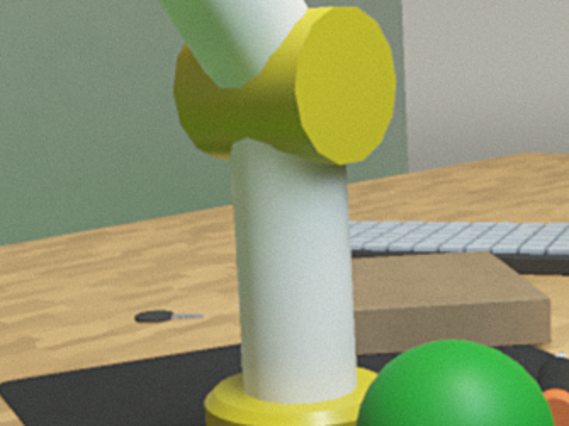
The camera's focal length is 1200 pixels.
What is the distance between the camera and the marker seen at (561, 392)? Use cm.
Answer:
Approx. 50cm.
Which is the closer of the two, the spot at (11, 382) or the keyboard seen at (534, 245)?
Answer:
The spot at (11, 382).
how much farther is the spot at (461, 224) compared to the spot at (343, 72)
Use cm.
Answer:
Approx. 53cm.
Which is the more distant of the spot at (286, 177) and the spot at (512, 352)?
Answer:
The spot at (512, 352).
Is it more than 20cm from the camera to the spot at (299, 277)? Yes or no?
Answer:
Yes.
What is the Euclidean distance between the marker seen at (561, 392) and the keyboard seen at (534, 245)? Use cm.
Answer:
Approx. 36cm.
